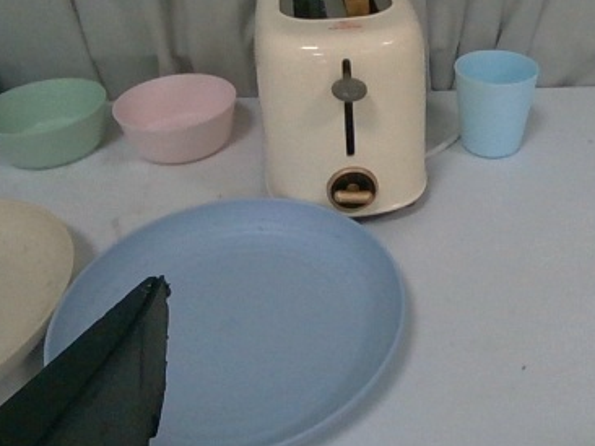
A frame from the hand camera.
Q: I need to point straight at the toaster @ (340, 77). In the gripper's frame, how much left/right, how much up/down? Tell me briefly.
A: Go 0.019 m to the left and 0.128 m down.
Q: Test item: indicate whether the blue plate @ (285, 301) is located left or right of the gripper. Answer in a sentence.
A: With respect to the fingers, the blue plate @ (285, 301) is located on the left.
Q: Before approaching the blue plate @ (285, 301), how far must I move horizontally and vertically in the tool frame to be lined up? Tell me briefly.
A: Move 0.057 m to the left and 0.260 m down.
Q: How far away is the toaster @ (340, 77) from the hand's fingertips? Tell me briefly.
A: The toaster @ (340, 77) lies roughly 0.371 m from the fingertips.
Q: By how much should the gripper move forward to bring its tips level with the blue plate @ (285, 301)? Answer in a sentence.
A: Moving straight along its axis, the tool tip reaches the level of the blue plate @ (285, 301) after 0.259 m.
